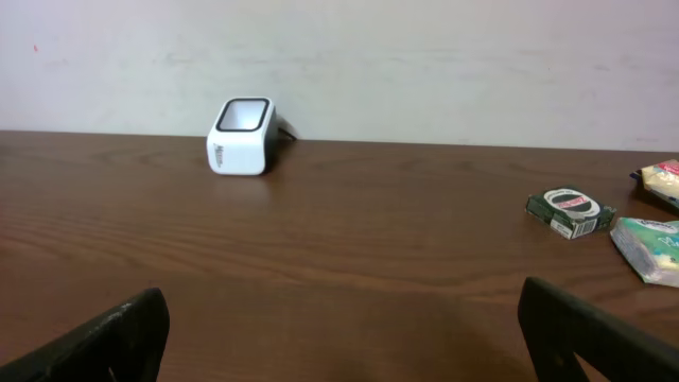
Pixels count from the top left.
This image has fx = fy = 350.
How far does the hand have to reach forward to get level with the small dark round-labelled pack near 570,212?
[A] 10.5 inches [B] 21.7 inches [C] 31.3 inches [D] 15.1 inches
A

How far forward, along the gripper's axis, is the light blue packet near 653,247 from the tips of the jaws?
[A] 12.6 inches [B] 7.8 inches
B

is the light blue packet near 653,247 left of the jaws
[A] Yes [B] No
B

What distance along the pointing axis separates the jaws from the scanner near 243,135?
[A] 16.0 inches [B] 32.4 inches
A

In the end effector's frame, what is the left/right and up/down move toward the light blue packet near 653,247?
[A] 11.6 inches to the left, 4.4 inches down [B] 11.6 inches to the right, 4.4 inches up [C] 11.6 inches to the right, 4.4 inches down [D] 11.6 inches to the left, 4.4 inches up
C

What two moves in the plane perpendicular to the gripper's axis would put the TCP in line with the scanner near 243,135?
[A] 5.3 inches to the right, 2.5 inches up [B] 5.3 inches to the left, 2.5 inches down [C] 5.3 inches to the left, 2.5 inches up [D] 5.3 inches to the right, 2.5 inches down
B

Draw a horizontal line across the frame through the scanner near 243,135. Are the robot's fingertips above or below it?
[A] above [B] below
B

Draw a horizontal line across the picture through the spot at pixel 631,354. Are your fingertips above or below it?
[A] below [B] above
B

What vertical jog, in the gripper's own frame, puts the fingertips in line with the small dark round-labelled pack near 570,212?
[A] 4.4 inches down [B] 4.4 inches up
A

